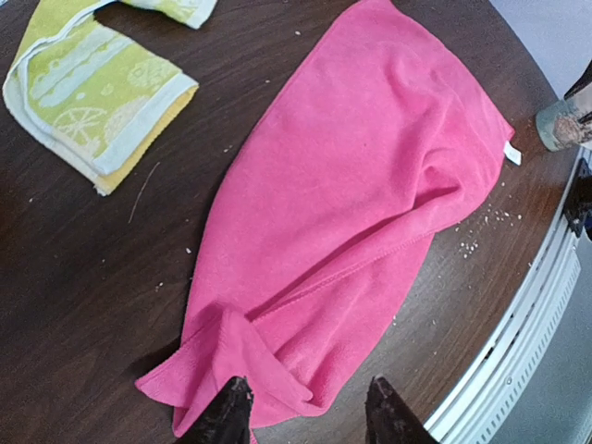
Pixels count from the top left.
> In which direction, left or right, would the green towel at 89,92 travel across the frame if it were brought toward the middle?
Right.
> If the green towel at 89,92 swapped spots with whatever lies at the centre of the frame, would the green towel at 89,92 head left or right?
Right.
